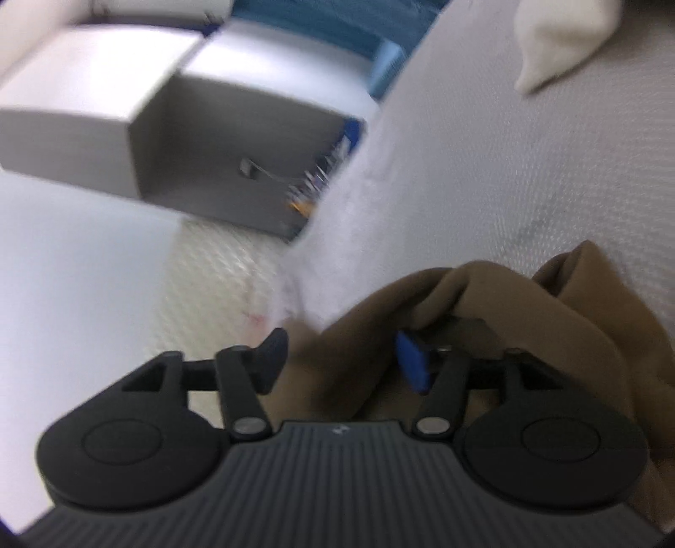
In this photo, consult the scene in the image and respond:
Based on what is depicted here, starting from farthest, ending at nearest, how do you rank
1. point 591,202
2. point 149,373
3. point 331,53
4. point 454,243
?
point 331,53
point 454,243
point 591,202
point 149,373

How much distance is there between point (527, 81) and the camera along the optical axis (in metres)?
0.201

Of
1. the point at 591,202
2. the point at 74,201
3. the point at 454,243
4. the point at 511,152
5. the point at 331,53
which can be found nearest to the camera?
the point at 591,202

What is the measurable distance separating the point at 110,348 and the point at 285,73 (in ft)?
5.121

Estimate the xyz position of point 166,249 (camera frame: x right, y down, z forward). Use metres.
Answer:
(-0.838, -0.091, 1.337)

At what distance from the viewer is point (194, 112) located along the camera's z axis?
52.10 inches

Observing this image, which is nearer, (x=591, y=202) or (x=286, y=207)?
(x=591, y=202)

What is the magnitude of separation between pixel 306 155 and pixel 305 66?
546 millimetres

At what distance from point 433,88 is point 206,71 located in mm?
1335

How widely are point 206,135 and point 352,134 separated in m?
0.789

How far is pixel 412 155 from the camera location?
1.423 feet

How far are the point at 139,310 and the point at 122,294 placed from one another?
11.9 cm

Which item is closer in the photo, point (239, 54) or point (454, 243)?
point (454, 243)

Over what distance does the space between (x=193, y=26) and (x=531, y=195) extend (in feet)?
7.492

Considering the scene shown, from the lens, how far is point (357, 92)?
153.3cm

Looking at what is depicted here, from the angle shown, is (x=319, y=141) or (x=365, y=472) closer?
(x=365, y=472)

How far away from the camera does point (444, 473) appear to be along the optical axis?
4.5 centimetres

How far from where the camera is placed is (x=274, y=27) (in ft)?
5.600

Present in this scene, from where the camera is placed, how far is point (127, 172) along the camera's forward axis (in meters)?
1.129

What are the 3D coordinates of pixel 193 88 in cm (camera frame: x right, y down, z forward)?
(-70.4, -85.8, 120.2)

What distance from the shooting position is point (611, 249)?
0.131 m

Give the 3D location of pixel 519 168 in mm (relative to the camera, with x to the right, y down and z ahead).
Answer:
(148, -83, 224)

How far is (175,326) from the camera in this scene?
111.1 cm
